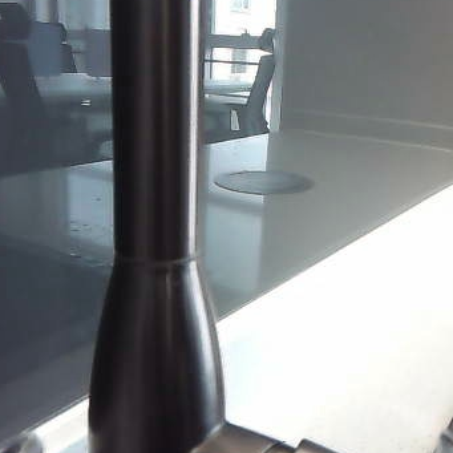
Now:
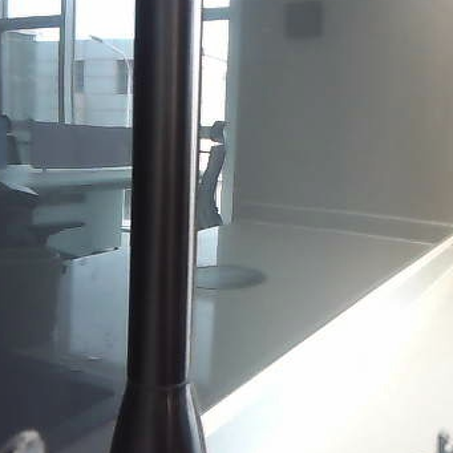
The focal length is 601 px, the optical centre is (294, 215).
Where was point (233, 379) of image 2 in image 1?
[270, 280]
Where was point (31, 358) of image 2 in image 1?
[18, 232]
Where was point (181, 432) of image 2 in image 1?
[183, 320]
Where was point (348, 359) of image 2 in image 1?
[400, 268]
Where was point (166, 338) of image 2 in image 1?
[161, 198]
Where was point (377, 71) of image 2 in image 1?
out of view
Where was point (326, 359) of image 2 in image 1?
[375, 266]
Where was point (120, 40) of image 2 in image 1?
out of view
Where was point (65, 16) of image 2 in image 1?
out of view
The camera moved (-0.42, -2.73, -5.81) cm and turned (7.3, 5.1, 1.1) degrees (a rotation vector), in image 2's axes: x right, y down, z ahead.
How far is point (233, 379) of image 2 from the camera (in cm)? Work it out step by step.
Same point in image 1: (270, 280)
Lens distortion: small
Without the rotation = (270, 280) rotated by (-7.3, -5.1, -1.1) degrees = (217, 361)
Shift in y = 361 - 379 = -18 px
Pixels from centre = 361 - 215 = 146 px
Depth = (focal length × move down - pixels from centre × move ahead) / shift = (601 × (-2.73) - 146 × (-5.81)) / (-18) = (-1640.73 - (-848.26)) / (-18) = -792.47 / (-18) = 44.0 cm
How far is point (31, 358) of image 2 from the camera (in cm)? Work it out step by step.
Same point in image 1: (18, 232)
Lens distortion: small
Without the rotation = (18, 232) rotated by (-7.3, -5.1, -1.1) degrees = (-53, 318)
Shift in x = -53 - 31 = -84 px
Pixels from centre = -53 - 294 = -347 px
Depth = (focal length × move right - pixels from centre × move ahead) / shift = (601 × (-0.42) - (-347) × (-5.81)) / (-84) = (-252.42 - 2016.07) / (-84) = -2268.49 / (-84) = 27.0 cm
